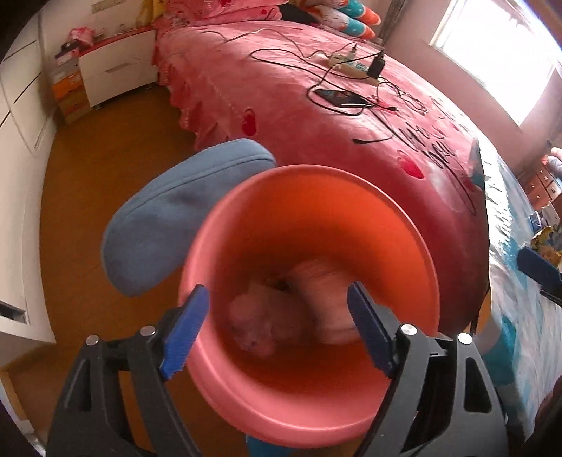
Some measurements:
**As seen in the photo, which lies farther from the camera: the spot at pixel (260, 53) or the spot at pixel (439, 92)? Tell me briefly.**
Probably the spot at pixel (439, 92).

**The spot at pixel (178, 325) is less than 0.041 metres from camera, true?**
Nope.

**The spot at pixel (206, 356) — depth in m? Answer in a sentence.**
It's roughly 0.097 metres from the lens.

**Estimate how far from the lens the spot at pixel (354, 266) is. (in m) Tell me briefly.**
Close to 0.232 metres.

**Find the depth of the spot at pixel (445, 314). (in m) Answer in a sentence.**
It's about 0.206 metres away.

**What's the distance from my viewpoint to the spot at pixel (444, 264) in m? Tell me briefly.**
About 0.214 metres.

